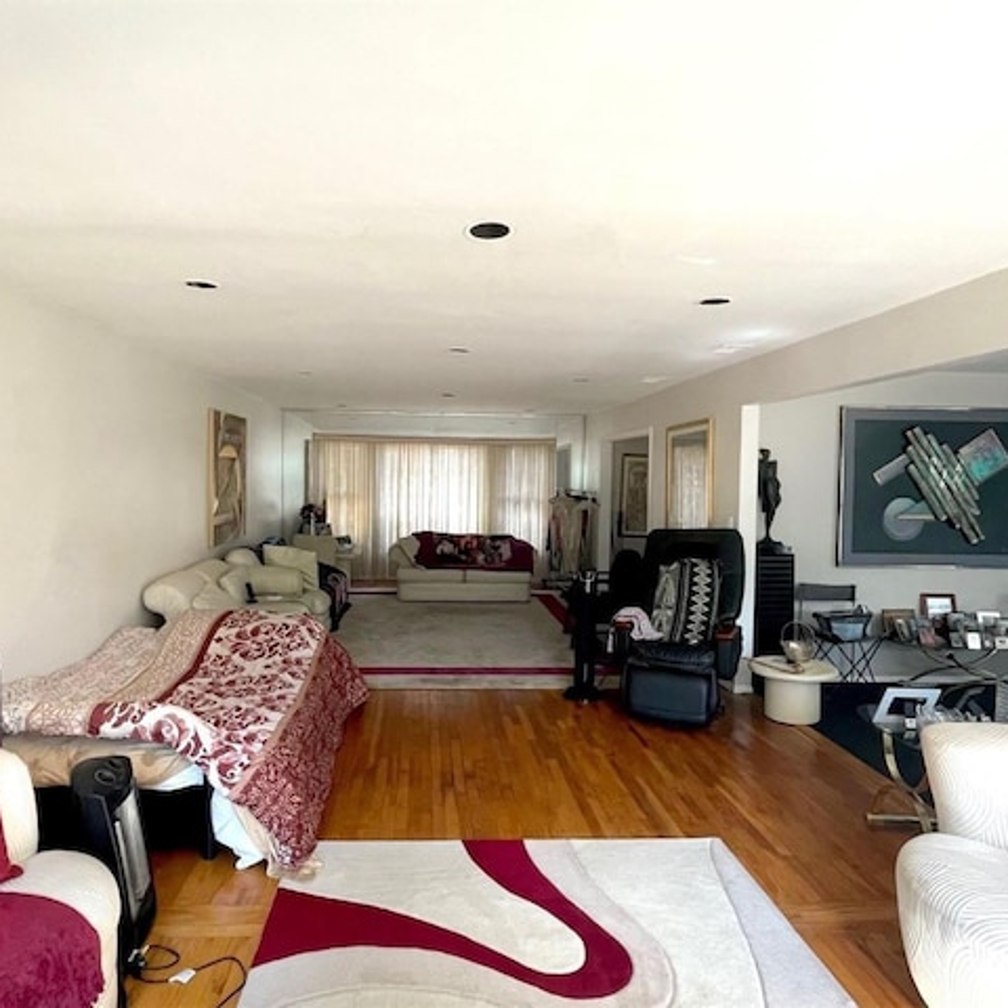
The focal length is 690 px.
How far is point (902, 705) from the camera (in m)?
3.205
